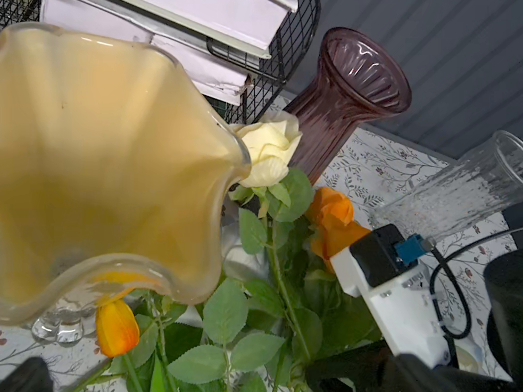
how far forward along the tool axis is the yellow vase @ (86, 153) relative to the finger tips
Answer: 14.9 cm
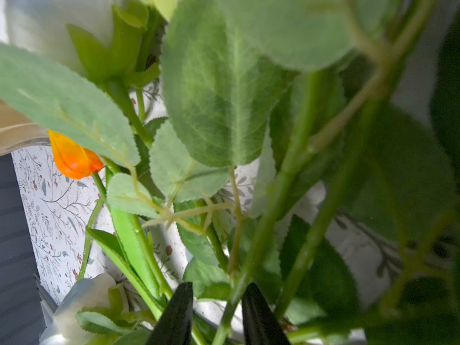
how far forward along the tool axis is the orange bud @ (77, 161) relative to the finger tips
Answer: 6.4 cm
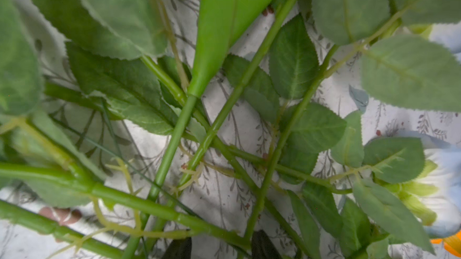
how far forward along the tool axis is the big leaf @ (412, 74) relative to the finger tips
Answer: 3.4 cm
